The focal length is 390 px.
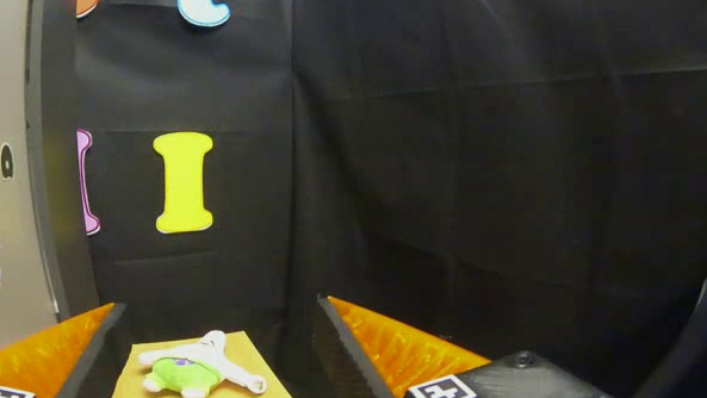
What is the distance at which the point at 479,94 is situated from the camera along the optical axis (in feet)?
2.136

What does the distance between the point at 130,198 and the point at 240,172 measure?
0.315m

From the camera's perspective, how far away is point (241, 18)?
0.937 m

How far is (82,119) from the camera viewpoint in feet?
2.345

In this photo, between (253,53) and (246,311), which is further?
(246,311)

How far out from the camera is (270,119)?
1.054m

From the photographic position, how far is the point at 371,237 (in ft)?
3.037

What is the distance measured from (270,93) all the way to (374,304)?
0.710 m

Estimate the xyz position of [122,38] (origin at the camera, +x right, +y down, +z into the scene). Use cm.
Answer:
(-54.7, -44.3, 73.3)

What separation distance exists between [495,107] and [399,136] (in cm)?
24.2

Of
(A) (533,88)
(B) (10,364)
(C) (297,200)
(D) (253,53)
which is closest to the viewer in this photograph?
(B) (10,364)

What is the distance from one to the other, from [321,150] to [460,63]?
0.500 meters

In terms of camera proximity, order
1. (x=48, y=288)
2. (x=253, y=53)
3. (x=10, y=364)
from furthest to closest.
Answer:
1. (x=253, y=53)
2. (x=48, y=288)
3. (x=10, y=364)

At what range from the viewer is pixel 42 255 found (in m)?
0.342

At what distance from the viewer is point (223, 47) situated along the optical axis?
92.0 cm

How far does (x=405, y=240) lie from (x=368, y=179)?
0.187 m

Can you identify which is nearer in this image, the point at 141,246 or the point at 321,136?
the point at 141,246

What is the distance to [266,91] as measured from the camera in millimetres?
1029

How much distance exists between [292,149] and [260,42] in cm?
37.2

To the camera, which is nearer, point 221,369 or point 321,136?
point 221,369

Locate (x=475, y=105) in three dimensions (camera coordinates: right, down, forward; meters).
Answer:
(0.231, -0.175, 0.662)

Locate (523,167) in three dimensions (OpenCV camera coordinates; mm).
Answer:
(296, -44, 611)

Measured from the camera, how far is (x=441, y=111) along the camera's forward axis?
723 millimetres
